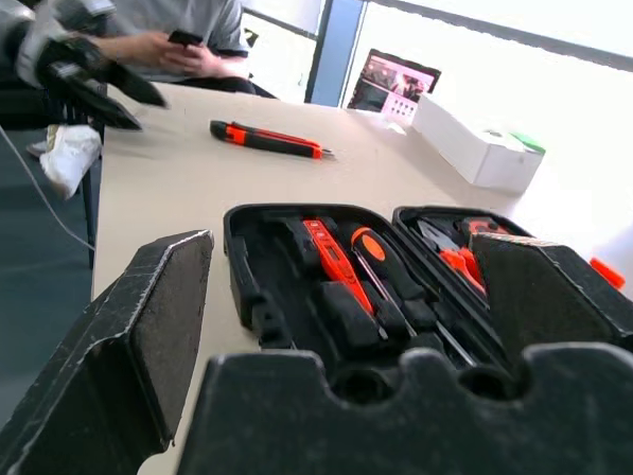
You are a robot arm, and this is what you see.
Prompt: What's the depth to pixel column 319, row 222, in cm? Tell me briefly.
Response: Around 33.7 centimetres.

Prompt: Compare the depth of pixel column 122, row 138 and pixel column 358, row 119; which is closer to the camera? Tell me briefly.
Response: Pixel column 122, row 138, it seems.

Prompt: Please tell me whether pixel column 160, row 153 or pixel column 271, row 139 is farther from the camera. Answer in a sentence.
Response: Pixel column 271, row 139 sits farther back.

Prompt: Which is closer to the camera if you compare pixel column 71, row 40 and pixel column 163, row 363? Tell me briefly.
Response: Pixel column 163, row 363, I think.

Prompt: Measure pixel column 71, row 40 to pixel column 319, row 222, straight line. I need it in cm. Tell me briefly.
Response: 32.2 centimetres

Prompt: Judging from the image, how far is pixel column 160, row 153 from pixel column 122, row 138, in cm? Tell me briefly.
Response: Estimated: 4.2 centimetres.

